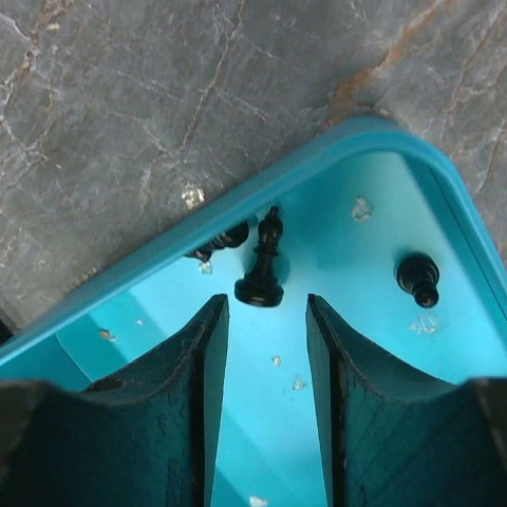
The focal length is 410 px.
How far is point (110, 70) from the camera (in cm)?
15.0
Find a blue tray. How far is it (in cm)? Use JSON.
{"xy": [369, 195], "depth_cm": 15.2}
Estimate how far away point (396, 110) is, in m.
0.142
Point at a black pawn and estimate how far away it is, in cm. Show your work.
Pixel: (258, 289)
Opposite edges: (259, 224), (259, 305)
Size in the image = 305 - 224 = 81 px
Physical size ≈ 3.1 cm
Distance from the camera = focal length * physical size / size in the image = 410 * 3.1 / 81 = 15.7 cm
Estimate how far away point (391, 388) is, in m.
0.071
